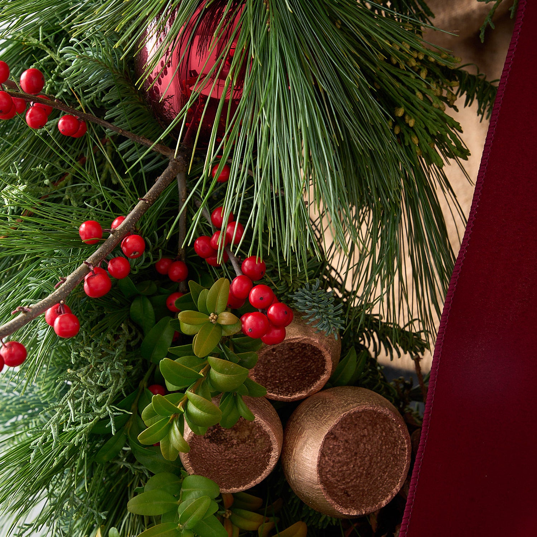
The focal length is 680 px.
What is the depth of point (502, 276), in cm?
22.8
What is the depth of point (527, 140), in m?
0.23
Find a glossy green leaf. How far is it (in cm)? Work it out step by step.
Location: (157, 340)
Endpoints: (149, 359), (168, 317)
Size in pixels = sqrt((168 - 149)^2 + (359 - 317)^2) = 46 px
Real size ≈ 1.8 cm
Distance = focal length * real size / size in pixels = 680 * 1.8 / 46 = 26.6 cm
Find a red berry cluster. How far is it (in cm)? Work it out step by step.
Location: (260, 300)
Endpoints: (242, 262), (276, 343)
Size in pixels = sqrt((276 - 242)^2 + (343 - 262)^2) = 88 px
Real size ≈ 3.0 cm
Distance = focal length * real size / size in pixels = 680 * 3.0 / 88 = 23.2 cm
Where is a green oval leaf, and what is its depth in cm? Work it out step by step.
Location: (152, 503)
Endpoints: (126, 506), (177, 500)
Size in pixels = sqrt((177 - 126)^2 + (506 - 500)^2) = 51 px
Real size ≈ 1.7 cm
Distance = focal length * real size / size in pixels = 680 * 1.7 / 51 = 22.7 cm
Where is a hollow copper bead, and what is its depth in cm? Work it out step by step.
Location: (346, 451)
Endpoints: (343, 517), (349, 386)
Size in pixels = sqrt((349 - 343)^2 + (517 - 386)^2) = 131 px
Real size ≈ 4.8 cm
Distance = focal length * real size / size in pixels = 680 * 4.8 / 131 = 24.9 cm
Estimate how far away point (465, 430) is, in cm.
23.2
